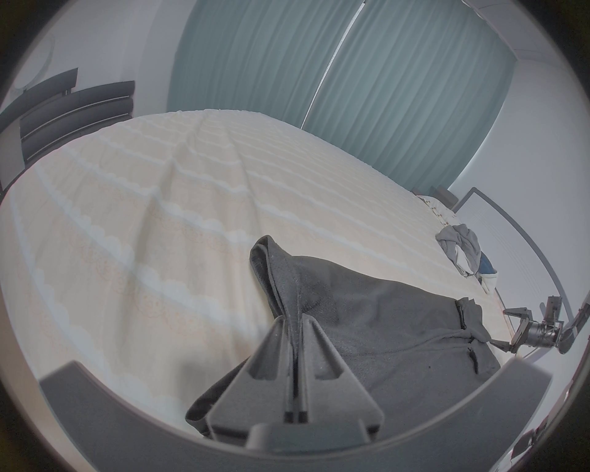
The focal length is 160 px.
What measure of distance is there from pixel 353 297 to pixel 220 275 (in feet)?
0.430

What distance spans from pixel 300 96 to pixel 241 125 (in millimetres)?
1031

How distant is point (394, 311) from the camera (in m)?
0.169

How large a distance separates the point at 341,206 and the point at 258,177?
0.169m

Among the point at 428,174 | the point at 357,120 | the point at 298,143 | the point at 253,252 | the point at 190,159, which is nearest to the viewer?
the point at 253,252

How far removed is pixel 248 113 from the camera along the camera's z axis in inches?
33.14

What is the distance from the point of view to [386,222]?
0.365 meters

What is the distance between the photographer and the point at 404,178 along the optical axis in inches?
54.69

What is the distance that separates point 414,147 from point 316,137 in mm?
1012

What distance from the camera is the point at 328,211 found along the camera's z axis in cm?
27.4

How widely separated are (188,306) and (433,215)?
4.547 ft

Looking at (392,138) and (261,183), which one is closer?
(261,183)

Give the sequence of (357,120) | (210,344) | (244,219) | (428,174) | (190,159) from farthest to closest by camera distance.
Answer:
(428,174) → (357,120) → (190,159) → (244,219) → (210,344)

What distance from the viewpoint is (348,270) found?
17.8 cm

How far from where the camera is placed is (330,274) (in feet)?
0.513

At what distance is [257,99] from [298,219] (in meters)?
1.584

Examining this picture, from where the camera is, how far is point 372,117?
3.649ft

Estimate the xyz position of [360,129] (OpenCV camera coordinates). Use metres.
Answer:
(0.587, -0.951, 1.201)

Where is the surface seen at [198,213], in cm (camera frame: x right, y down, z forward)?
(-10.4, -2.4, 15.6)

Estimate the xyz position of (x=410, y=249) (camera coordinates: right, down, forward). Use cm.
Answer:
(27.2, 3.1, 32.3)

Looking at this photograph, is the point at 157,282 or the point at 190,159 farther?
the point at 190,159

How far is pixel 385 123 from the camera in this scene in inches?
43.78

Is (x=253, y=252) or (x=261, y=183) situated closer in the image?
(x=253, y=252)
